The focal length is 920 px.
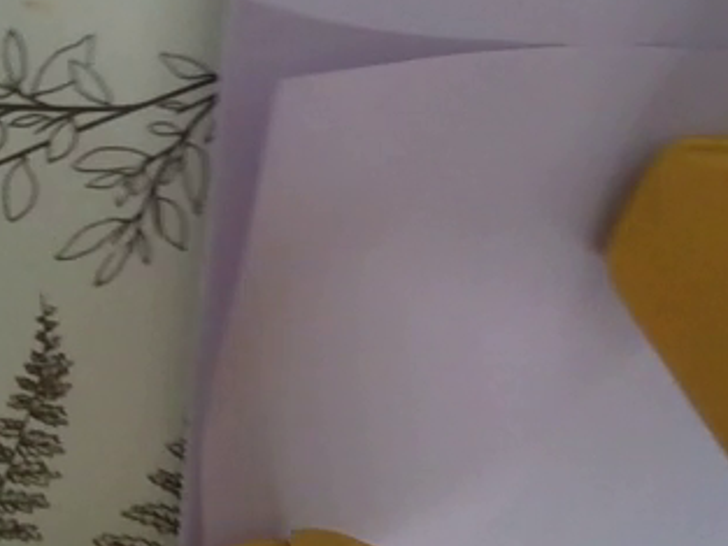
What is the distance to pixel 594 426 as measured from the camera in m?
0.121

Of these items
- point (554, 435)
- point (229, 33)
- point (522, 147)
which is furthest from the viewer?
point (554, 435)

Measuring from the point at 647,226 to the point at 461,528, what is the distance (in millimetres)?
45

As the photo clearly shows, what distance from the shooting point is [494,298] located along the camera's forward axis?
10.5 centimetres

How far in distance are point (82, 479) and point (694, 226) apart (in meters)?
0.067

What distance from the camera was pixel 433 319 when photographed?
102 mm

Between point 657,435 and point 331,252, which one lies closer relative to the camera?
point 331,252

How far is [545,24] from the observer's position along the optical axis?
93 mm

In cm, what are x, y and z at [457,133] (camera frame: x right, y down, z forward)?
(0.9, -1.4, 9.3)

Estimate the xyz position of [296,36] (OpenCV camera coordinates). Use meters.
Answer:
(-0.006, -0.021, 0.081)

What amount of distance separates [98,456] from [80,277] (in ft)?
0.065

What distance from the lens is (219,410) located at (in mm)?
94

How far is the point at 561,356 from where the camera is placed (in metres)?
0.113

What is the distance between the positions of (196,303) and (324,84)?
2.4 cm

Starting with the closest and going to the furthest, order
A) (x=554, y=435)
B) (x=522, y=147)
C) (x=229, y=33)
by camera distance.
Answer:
(x=229, y=33)
(x=522, y=147)
(x=554, y=435)

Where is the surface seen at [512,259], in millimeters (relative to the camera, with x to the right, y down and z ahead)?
(16, -2, 104)

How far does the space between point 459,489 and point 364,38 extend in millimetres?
58

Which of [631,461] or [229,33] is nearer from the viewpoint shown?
[229,33]

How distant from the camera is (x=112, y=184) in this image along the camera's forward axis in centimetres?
7.8

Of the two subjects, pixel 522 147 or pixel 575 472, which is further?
pixel 575 472

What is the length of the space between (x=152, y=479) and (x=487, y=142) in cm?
4.9

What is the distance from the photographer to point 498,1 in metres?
0.089

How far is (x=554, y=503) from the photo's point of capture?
0.124 m
